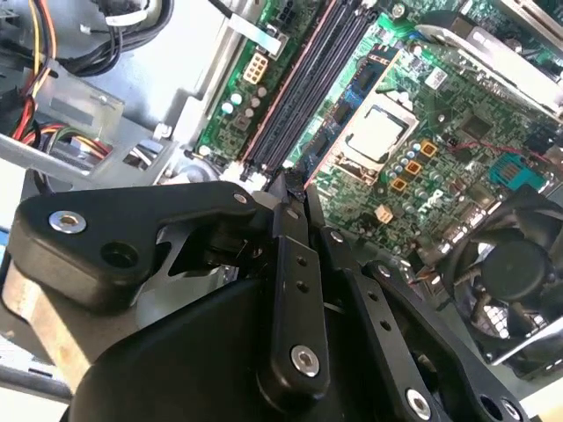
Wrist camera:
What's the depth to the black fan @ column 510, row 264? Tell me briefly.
Close to 228 mm.
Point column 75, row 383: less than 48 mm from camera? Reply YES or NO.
NO
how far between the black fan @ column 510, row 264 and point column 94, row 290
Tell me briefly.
I'd say 250 mm.
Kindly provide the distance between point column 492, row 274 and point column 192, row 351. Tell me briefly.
Roughly 239 mm in a straight line.
